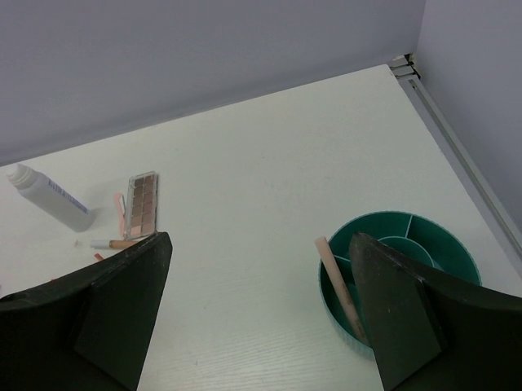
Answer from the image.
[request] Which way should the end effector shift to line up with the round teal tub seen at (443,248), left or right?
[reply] right
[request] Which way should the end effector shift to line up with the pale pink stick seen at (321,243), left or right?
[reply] right
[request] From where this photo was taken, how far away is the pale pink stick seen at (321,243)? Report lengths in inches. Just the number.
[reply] 12.9
